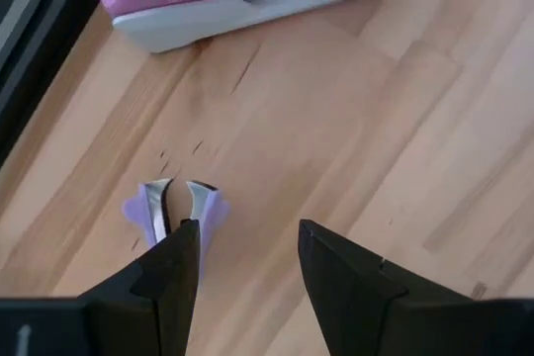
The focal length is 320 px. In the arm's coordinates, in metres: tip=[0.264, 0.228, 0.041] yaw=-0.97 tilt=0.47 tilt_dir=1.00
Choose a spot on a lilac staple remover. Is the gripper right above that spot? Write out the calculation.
Lilac staple remover: at (157, 210)
Where the gripper would land: (263, 228)
Gap right in the picture ≈ -0.048 m
Gap up in the picture ≈ 0.009 m
Picture right, in the arm's axes = (cos(yaw), sin(yaw)) = (cos(-0.97), sin(-0.97)) = (0.565, -0.825)
Picture up, in the arm's axes = (-sin(yaw), cos(yaw)) = (0.825, 0.565)
Move = gap right × picture right + gap up × picture up = -0.048 × (0.565, -0.825) + 0.009 × (0.825, 0.565) = (-0.020, 0.045) m
New position = tip + move = (0.264, 0.228) + (-0.020, 0.045) = (0.244, 0.273) m
Length of the move = √((-0.020)² + 0.045²) = 0.049 m
Lined up (within 0.02 m)? 0.049 ≥ 0.02, so no
